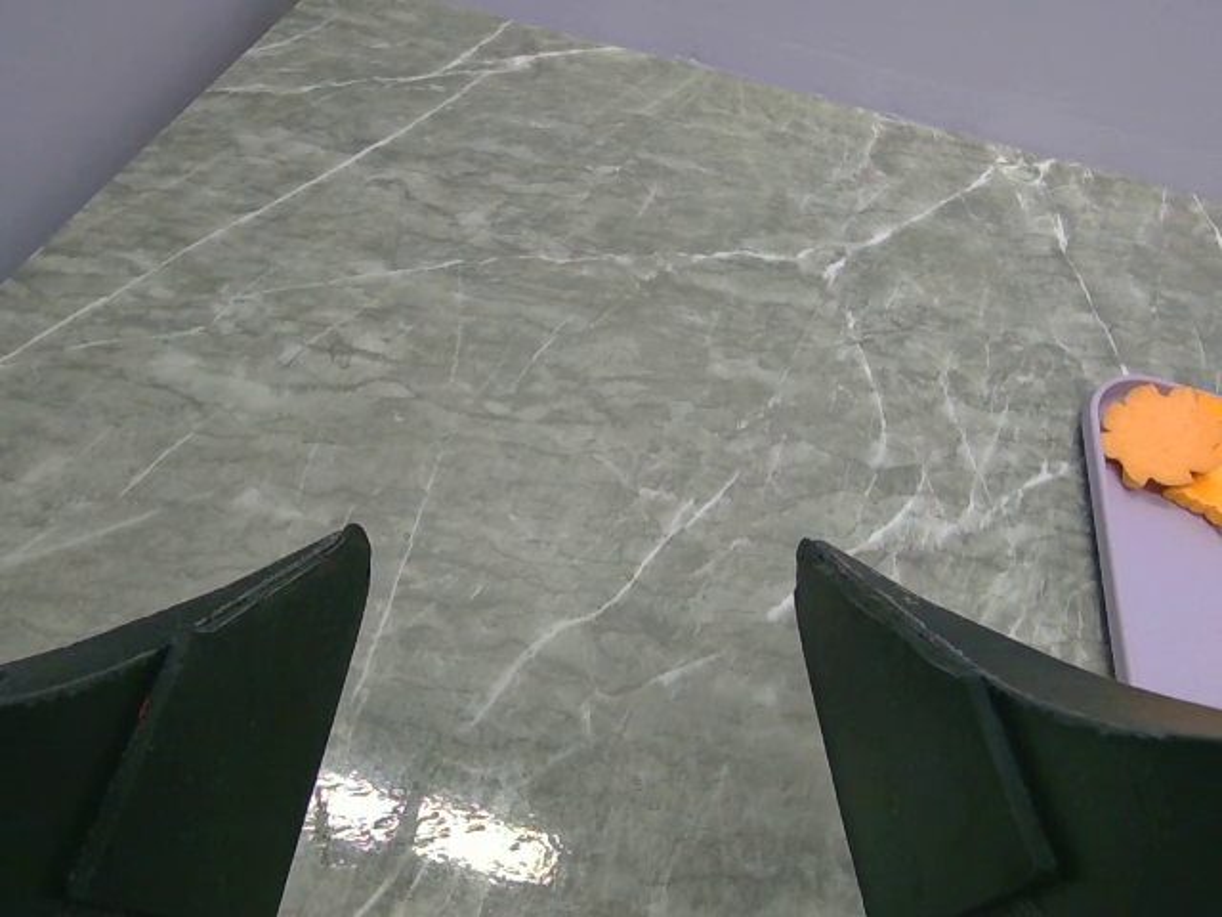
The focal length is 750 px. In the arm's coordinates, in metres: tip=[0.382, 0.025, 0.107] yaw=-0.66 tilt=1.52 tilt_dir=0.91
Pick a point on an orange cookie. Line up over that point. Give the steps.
Orange cookie: pixel (1161, 432)
Going straight down, the gripper lands at: (545, 706)
Error right in the image ≈ 0.235 m
Error up in the image ≈ 0.114 m
Image right, in the arm's axes = (cos(yaw), sin(yaw)) = (cos(-0.66), sin(-0.66)) = (0.790, -0.613)
Image up, in the arm's axes = (-sin(yaw), cos(yaw)) = (0.613, 0.790)
Move = error right * image right + error up * image up = 0.235 * (0.790, -0.613) + 0.114 * (0.613, 0.790) = (0.256, -0.054) m
Goal = tip + move = (0.382, 0.025) + (0.256, -0.054) = (0.638, -0.029) m
Length of the move = sqrt(0.256^2 + (-0.054)^2) = 0.262 m
Lined up before the move (within 0.02 m)? 0.262 >= 0.02, so no
